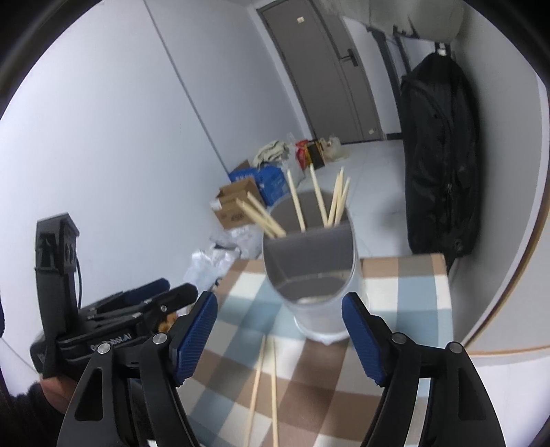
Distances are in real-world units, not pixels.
- the spot at pixel (325,125)–the spot at pixel (253,156) distance: 1.17 meters
- nearer of the spot at pixel (253,156) and the spot at pixel (121,138): the spot at pixel (121,138)
- farther-by the spot at pixel (325,125) vs the spot at pixel (426,303): 1.98 meters
- the spot at pixel (170,227) z-depth: 1.06 meters
- distance camera to the spot at pixel (382,170): 1.47 meters
- the spot at pixel (253,120) range from camera: 1.61 meters
